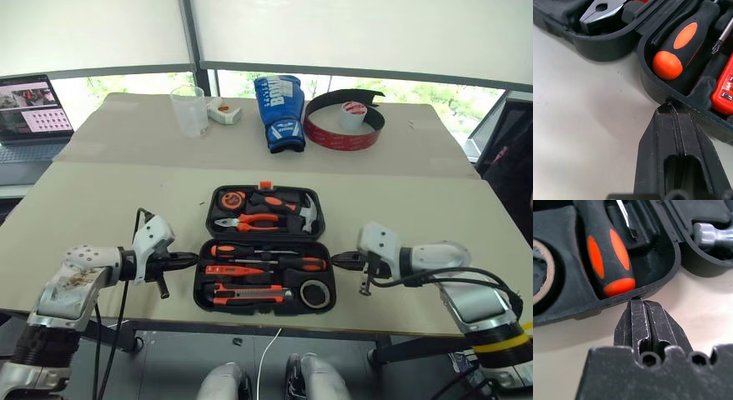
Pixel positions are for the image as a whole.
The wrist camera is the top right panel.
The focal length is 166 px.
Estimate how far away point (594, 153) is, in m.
0.10
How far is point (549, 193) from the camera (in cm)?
8.8
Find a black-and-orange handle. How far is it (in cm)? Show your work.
Pixel: (683, 42)
Opposite edges: (673, 30), (698, 47)
Apparent size = sqrt((698 - 673)^2 + (47 - 30)^2) = 30 px
True size ≈ 2.0 cm
Distance from the camera = focal length * true size / apparent size = 166 * 2.0 / 30 = 11.1 cm
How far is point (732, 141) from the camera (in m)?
0.10
